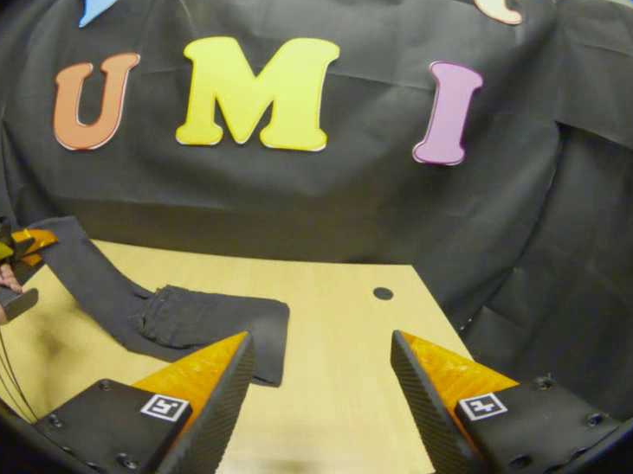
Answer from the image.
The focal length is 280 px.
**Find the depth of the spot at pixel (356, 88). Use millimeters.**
553 mm.

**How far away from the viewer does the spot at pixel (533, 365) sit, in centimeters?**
70.2 cm.

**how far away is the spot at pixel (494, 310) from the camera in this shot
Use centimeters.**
91.7 cm.

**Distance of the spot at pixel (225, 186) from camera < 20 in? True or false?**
False.

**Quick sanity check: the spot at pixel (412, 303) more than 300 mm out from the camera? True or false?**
True.

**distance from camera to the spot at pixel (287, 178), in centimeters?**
66.2 cm.

